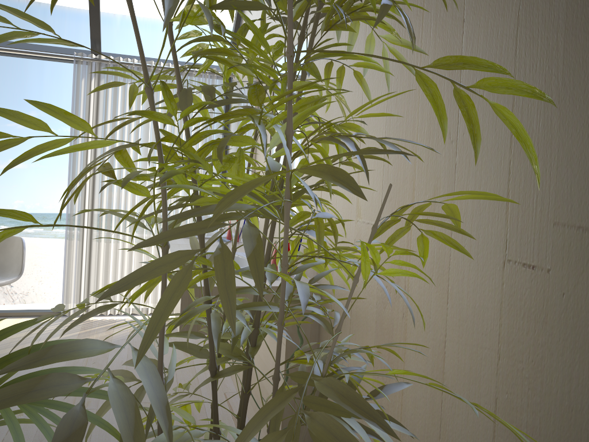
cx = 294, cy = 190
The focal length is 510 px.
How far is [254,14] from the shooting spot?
141 inches

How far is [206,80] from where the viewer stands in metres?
4.26

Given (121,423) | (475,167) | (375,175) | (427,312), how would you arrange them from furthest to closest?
(375,175) > (427,312) > (475,167) > (121,423)

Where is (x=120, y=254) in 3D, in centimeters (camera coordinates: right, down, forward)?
(-142, 52, 414)

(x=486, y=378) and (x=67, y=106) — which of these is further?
(x=67, y=106)

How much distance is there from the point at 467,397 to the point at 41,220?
14162 mm

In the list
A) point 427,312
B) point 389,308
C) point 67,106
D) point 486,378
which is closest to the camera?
point 486,378

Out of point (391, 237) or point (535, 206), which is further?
point (535, 206)

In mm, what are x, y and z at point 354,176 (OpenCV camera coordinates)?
(201, -47, 1716)

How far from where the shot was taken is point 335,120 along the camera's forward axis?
191cm

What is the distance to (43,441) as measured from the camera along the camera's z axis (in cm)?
219

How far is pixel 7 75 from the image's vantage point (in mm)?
12939

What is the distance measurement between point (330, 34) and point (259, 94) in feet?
5.27

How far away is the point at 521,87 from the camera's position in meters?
0.47

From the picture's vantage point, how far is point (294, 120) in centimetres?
60

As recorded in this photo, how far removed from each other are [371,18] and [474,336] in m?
0.69

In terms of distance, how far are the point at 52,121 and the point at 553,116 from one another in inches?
565

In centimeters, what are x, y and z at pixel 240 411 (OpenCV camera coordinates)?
(-9, 36, 83)

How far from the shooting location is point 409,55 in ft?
4.55

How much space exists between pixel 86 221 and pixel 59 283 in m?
10.8

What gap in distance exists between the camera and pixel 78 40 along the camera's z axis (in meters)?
13.6

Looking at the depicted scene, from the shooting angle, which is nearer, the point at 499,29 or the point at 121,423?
the point at 121,423

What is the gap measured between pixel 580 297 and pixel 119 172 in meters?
3.80
